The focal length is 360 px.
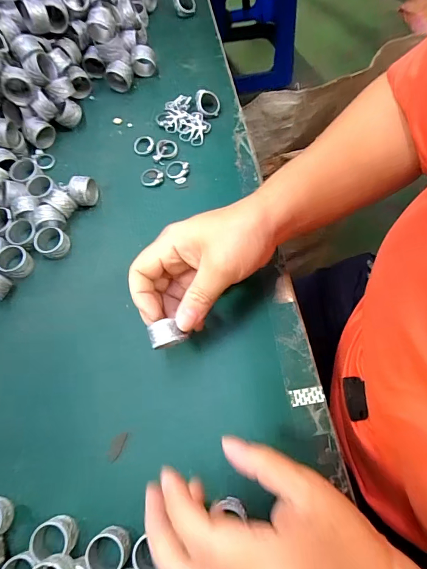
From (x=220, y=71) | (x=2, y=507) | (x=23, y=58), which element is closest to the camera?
(x=2, y=507)

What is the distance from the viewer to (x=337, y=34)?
1.264m

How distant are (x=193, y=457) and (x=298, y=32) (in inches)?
55.41

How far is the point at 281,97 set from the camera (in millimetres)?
518

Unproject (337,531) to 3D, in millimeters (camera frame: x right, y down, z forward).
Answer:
(65, 129, 181)

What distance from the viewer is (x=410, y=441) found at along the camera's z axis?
0.220 meters

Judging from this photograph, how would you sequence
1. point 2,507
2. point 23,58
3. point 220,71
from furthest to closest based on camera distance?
point 220,71, point 23,58, point 2,507

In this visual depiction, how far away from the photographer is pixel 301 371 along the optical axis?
0.977 ft

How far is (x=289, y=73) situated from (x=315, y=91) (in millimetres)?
874

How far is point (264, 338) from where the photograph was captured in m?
0.311

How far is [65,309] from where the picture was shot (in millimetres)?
333

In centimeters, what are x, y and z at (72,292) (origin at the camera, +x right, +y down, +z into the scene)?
(-13.0, 0.8, 33.9)

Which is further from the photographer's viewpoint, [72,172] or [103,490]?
[72,172]

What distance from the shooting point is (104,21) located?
383 millimetres

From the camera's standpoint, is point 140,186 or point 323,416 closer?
point 323,416

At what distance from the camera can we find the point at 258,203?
0.878 feet

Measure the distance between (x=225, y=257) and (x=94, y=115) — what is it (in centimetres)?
28.0

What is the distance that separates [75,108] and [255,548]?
0.423 meters

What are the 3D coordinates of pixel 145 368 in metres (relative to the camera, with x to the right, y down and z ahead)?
(-0.057, 0.072, 0.307)

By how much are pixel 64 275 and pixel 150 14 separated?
1.171ft

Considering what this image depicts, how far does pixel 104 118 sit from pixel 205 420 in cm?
34.3

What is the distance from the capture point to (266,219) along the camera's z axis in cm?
26.0

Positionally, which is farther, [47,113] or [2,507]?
[47,113]
